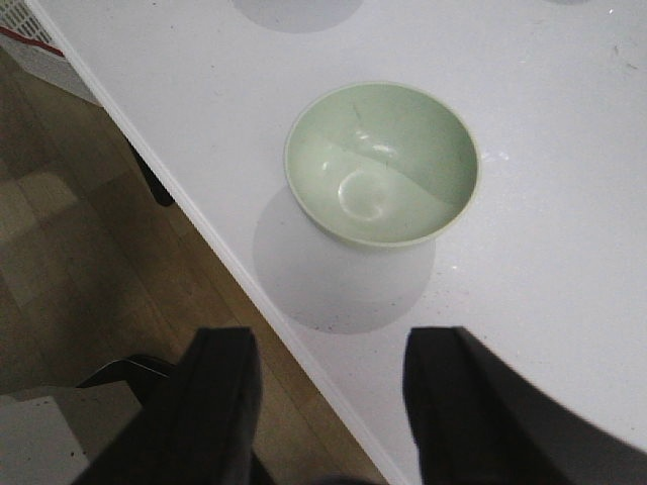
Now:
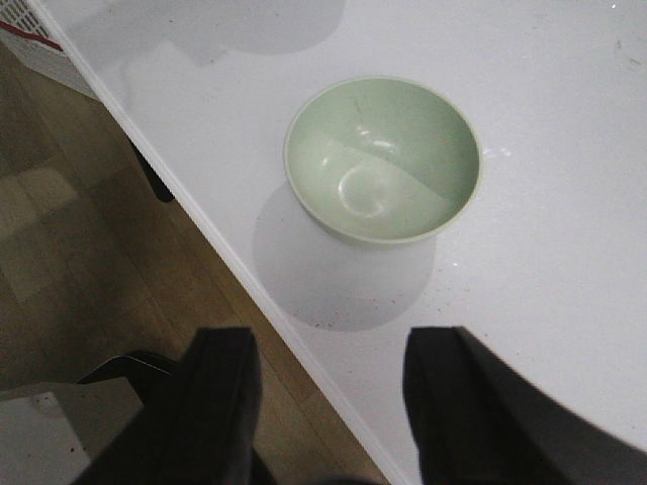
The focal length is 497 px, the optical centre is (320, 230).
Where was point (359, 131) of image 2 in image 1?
[358, 136]
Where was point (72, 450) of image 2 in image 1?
[72, 454]
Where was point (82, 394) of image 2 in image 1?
[82, 398]
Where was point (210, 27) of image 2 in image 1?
[211, 33]
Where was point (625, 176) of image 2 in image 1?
[622, 179]
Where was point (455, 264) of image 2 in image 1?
[454, 267]
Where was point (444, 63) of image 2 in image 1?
[442, 68]
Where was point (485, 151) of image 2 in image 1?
[484, 155]
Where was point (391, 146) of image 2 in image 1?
[390, 150]
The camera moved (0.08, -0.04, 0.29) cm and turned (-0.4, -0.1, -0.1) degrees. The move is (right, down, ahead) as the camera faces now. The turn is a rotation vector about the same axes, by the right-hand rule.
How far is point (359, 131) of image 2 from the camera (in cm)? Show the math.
In image 1: (358, 136)
Lens distortion: small
Corrected for the turn = (358, 136) rotated by (0.4, 0.1, 0.1) degrees = (359, 132)
Shift in y = 132 − 131 = 1 px, too small to triangulate
Depth ≈ 38.1 cm
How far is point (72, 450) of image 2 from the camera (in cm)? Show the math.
In image 1: (72, 454)
Lens distortion: small
Corrected for the turn = (72, 454) rotated by (0.4, 0.1, 0.1) degrees = (73, 449)
Shift in x = 73 − 72 = 1 px, too small to triangulate
Depth ≈ 62.5 cm
